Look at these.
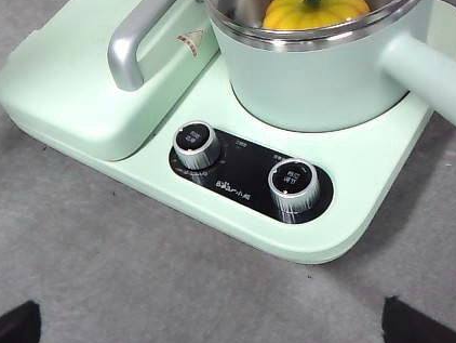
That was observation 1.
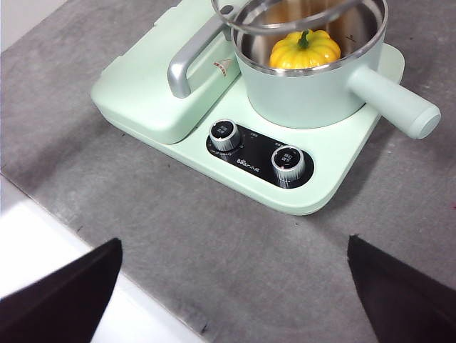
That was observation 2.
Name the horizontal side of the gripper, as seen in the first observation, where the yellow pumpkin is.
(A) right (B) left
A
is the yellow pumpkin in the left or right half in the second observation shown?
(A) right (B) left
A
